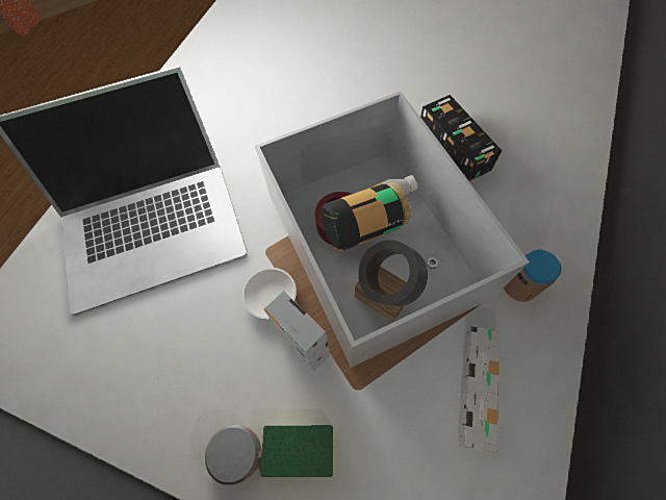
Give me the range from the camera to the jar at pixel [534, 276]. approximately 66.8cm
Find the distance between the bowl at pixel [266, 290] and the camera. approximately 77.9cm
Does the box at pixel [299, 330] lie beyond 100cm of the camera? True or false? false
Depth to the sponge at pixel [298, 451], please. approximately 63.0cm
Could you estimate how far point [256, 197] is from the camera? approximately 87.8cm
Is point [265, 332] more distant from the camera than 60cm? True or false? true
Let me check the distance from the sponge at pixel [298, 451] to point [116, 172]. approximately 65.9cm
